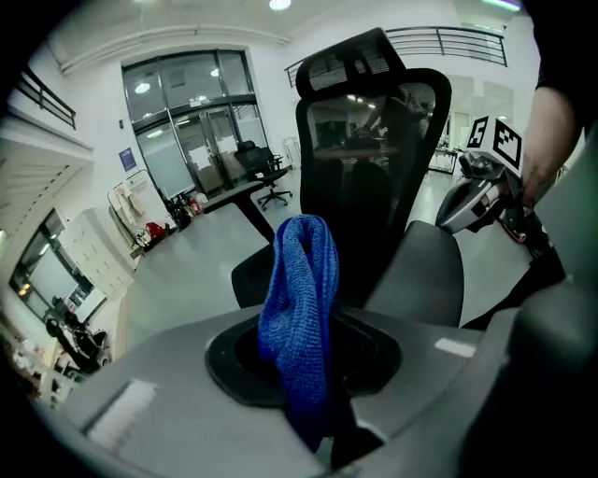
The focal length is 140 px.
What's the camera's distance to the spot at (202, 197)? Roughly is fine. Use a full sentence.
The distance from the camera to the spot at (202, 197) is 284 centimetres.
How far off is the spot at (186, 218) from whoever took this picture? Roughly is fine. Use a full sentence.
Measured from the camera, the spot at (186, 218) is 254 centimetres away.
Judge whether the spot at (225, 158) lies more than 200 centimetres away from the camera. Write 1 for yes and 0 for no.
1
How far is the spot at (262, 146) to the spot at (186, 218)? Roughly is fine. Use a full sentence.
The distance separating the spot at (262, 146) and the spot at (186, 218) is roughly 309 centimetres.
